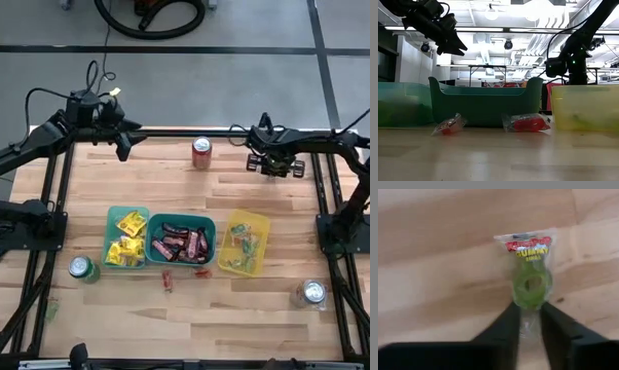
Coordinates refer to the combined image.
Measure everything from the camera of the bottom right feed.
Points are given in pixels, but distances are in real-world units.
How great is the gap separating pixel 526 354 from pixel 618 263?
9.2cm

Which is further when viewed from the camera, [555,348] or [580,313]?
[580,313]

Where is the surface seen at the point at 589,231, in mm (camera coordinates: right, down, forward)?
(60, -32, 102)

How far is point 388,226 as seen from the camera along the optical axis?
10.1 cm

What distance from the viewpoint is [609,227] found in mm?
101

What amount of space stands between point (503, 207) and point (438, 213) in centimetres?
3.8

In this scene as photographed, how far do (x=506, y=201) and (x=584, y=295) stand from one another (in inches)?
3.20

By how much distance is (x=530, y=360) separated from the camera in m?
0.116

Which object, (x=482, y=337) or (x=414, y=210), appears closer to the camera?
(x=482, y=337)

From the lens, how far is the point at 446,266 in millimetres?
105

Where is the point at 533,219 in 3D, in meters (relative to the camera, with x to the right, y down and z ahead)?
(0.022, -0.037, 0.101)

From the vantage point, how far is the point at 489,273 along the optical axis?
0.106 m

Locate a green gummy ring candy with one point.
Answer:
(529, 272)

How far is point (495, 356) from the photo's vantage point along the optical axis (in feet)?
0.116

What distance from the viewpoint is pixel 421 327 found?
0.364 ft

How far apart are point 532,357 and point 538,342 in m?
0.013

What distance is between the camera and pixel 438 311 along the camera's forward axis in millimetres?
109
